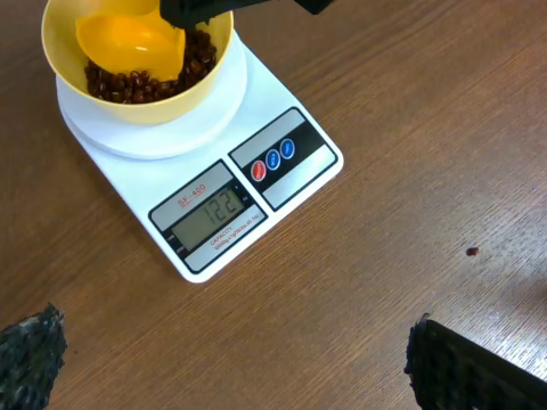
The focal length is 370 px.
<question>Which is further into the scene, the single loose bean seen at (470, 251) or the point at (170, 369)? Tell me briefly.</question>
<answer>The more distant is the single loose bean seen at (470, 251).</answer>
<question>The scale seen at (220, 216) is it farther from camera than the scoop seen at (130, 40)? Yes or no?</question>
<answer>Yes.</answer>
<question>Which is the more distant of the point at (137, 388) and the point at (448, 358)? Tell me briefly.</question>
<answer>The point at (137, 388) lies farther out.</answer>
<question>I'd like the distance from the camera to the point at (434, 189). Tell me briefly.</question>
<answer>Estimated at 31.3cm.</answer>
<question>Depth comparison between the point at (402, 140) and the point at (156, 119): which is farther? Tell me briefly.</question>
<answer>Probably the point at (402, 140).</answer>
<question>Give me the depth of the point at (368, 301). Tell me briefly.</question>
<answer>The camera is 28.0cm from the point at (368, 301).</answer>
